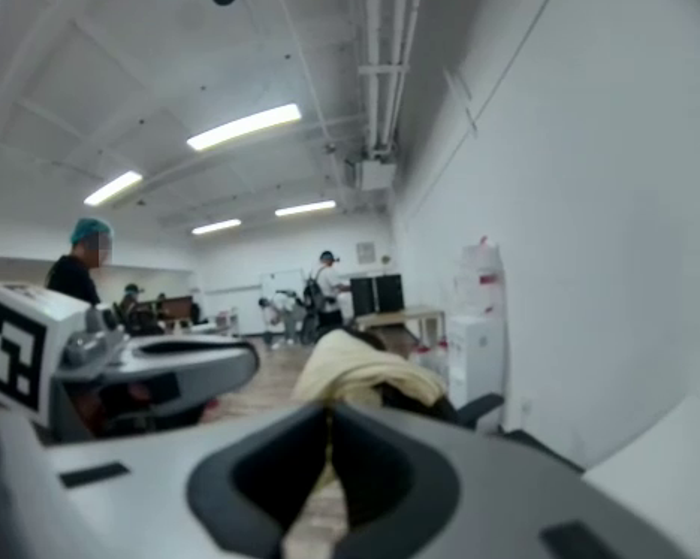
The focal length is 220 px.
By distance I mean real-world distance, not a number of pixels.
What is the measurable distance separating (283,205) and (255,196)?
2.262 feet

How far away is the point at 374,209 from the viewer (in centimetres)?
577.5

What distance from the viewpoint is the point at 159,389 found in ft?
0.331

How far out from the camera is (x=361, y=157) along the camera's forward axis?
122.96 inches

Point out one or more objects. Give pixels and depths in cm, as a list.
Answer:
- garment [361, 368]: 26.6 cm

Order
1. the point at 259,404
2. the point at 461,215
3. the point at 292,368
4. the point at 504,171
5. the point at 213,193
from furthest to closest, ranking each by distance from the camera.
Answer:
the point at 213,193
the point at 292,368
the point at 259,404
the point at 461,215
the point at 504,171

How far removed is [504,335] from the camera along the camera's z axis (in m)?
1.309

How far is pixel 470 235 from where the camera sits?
1.735 m

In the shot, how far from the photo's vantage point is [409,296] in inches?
173.82

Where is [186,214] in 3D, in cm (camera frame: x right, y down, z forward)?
(-403.7, -167.5, 469.8)

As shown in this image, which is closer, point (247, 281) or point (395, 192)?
point (395, 192)

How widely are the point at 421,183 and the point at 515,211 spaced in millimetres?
1879

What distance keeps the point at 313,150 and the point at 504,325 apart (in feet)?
12.138

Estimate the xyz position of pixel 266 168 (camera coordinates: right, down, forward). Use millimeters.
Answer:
(-1515, -2103, 3820)

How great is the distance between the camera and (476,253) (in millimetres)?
1400

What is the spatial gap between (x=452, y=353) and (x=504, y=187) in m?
1.151

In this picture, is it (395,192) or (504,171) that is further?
(395,192)

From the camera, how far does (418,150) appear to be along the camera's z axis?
264.8cm
